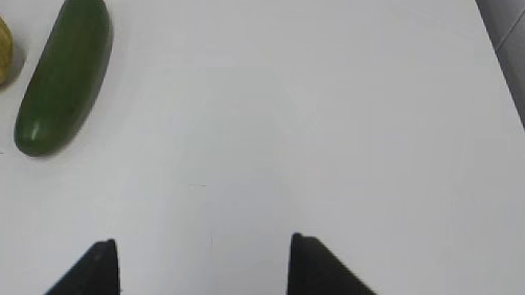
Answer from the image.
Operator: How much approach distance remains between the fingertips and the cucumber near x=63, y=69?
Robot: 12.0 inches
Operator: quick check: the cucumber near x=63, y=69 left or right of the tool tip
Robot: left
